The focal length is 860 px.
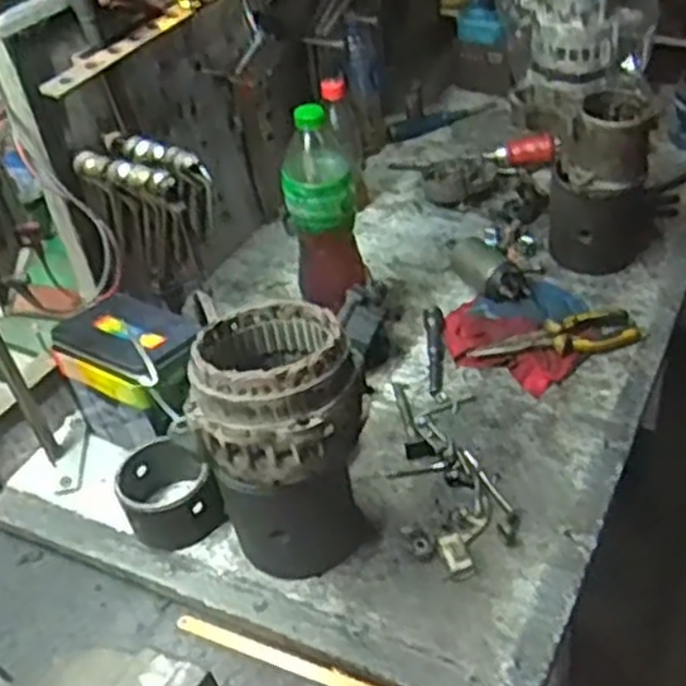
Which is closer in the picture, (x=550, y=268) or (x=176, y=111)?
(x=176, y=111)

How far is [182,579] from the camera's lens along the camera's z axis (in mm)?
848

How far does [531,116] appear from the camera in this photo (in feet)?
3.395

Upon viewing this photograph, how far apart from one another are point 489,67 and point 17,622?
111.8cm

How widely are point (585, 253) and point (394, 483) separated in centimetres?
42.6

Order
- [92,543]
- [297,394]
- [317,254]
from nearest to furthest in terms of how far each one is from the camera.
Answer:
[297,394], [92,543], [317,254]

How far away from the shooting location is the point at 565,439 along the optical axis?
904mm

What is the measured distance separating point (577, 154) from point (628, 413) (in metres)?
0.322

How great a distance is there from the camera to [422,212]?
1.249 meters

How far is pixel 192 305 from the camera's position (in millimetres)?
951

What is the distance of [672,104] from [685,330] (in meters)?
1.120

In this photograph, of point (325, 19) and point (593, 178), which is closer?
point (593, 178)

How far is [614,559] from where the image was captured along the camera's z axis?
79.90 inches

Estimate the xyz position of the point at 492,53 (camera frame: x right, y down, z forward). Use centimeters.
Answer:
(25.7, -49.8, 145.8)

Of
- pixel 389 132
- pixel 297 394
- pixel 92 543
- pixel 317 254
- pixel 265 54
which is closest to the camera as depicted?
pixel 297 394

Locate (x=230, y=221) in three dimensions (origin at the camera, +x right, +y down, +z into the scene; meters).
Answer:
(-0.151, -0.166, 1.206)

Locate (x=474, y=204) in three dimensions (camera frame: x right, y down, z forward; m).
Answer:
(0.194, -0.204, 1.248)

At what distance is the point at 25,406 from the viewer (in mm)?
903

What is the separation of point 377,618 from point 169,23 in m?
0.641

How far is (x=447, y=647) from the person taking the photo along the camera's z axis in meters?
0.746

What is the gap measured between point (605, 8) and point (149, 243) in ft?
2.693

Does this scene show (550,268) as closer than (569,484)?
No

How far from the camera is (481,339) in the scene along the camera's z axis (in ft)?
3.322
